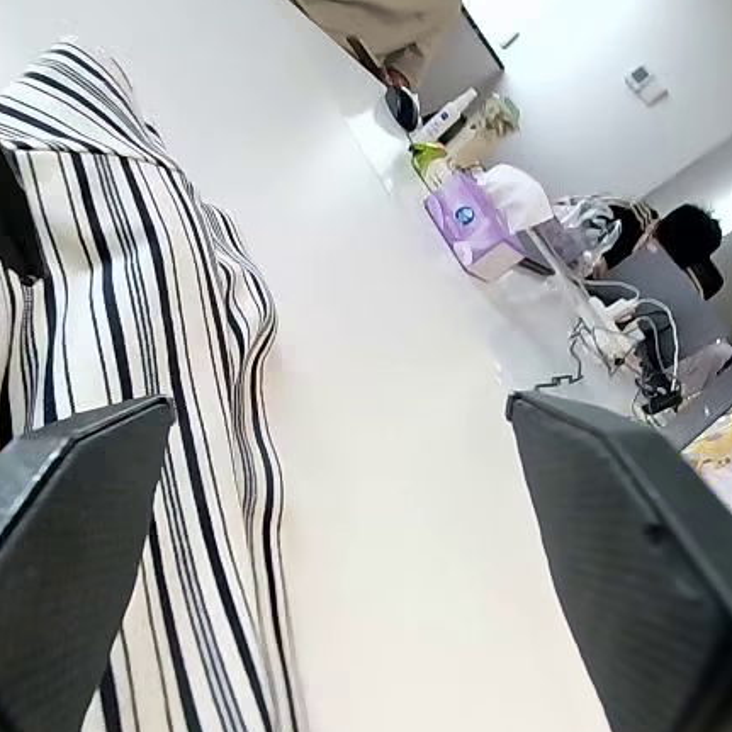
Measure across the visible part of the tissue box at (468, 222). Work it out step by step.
Physical size ≈ 14.8 cm
Edges: (443, 184), (503, 273)
Apparent size = √((503 - 443)² + (273 - 184)²) = 107 px
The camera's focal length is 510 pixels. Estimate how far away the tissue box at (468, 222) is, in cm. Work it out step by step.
Depth = focal length · physical size / apparent size = 510 · 14.8 / 107 = 70.5 cm
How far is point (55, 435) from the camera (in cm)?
7.4
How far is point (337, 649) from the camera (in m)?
0.19
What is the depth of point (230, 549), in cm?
18.1
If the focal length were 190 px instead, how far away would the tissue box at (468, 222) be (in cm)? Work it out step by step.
Depth = focal length · physical size / apparent size = 190 · 14.8 / 107 = 26.3 cm
